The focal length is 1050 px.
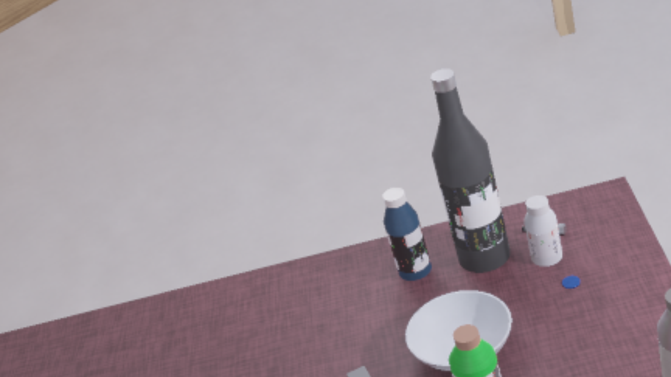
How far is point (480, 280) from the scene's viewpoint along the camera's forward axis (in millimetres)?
1449

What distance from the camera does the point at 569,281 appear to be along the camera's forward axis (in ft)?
4.57

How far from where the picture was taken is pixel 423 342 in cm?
135.7

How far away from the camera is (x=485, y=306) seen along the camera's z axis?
1367 mm

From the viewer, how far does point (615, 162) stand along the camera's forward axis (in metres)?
2.61

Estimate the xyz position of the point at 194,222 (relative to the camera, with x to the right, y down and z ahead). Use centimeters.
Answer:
(-37.9, 9.4, 289.3)

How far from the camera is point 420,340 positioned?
1.35 metres

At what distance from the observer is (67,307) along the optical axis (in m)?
2.73

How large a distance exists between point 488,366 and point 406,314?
0.840ft

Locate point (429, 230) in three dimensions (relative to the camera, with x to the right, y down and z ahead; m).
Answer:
(0.142, 0.063, 1.573)

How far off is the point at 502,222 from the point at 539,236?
0.196 ft

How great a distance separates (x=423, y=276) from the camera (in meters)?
1.49

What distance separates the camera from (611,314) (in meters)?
1.32

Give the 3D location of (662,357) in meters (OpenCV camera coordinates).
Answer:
(0.367, 0.190, 1.146)
